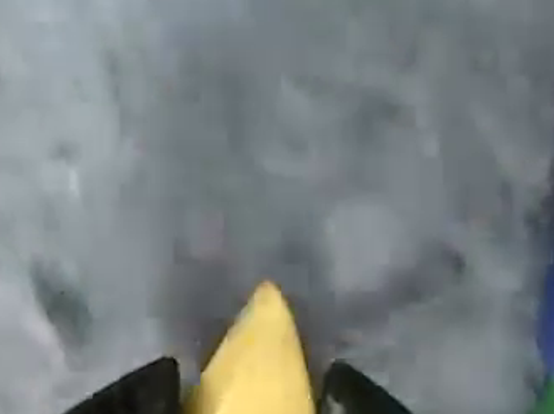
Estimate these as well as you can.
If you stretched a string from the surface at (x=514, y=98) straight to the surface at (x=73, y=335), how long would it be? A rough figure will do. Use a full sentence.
The surface at (x=514, y=98) and the surface at (x=73, y=335) are 8 cm apart.
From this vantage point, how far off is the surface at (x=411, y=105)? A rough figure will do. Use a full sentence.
The depth at the surface at (x=411, y=105) is 11 cm.
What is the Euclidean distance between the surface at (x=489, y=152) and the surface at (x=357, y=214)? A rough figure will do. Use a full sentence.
The real-world distance between the surface at (x=489, y=152) and the surface at (x=357, y=214) is approximately 2 cm.
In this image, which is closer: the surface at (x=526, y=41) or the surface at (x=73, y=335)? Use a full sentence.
Of the two, the surface at (x=526, y=41) and the surface at (x=73, y=335), the one nearest the camera is the surface at (x=526, y=41).
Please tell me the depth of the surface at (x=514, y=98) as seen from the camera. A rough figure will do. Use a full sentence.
The surface at (x=514, y=98) has a depth from the camera of 11 cm.
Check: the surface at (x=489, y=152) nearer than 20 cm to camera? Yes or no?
yes
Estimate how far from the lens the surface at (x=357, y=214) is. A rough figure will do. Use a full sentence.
The surface at (x=357, y=214) is at a depth of 12 cm.
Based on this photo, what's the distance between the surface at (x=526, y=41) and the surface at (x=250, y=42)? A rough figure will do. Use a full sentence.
The real-world distance between the surface at (x=526, y=41) and the surface at (x=250, y=42) is approximately 4 cm.
